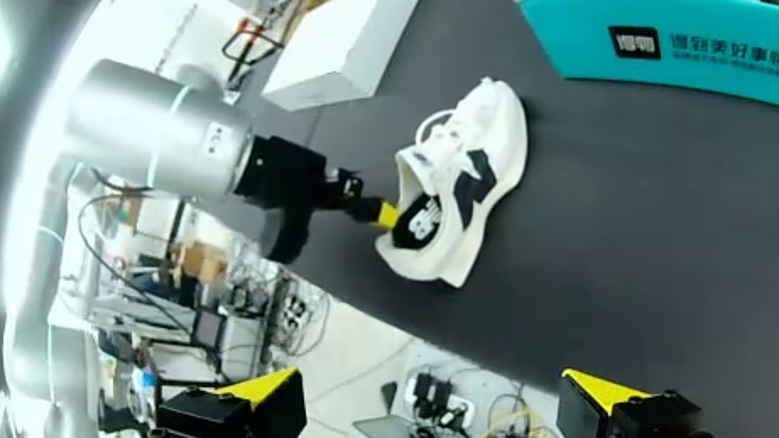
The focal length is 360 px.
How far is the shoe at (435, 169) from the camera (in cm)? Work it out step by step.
Real span ≈ 13.8 cm
Edges: (400, 150), (496, 203)
Span in pixels = √((496 - 400)² + (203 - 150)²) = 110 px
Distance from the camera = focal length · real span / span in pixels = 360 · 13.8 / 110 = 45.2 cm
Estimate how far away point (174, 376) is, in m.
1.96
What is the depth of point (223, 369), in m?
1.76
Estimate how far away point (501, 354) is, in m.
0.42
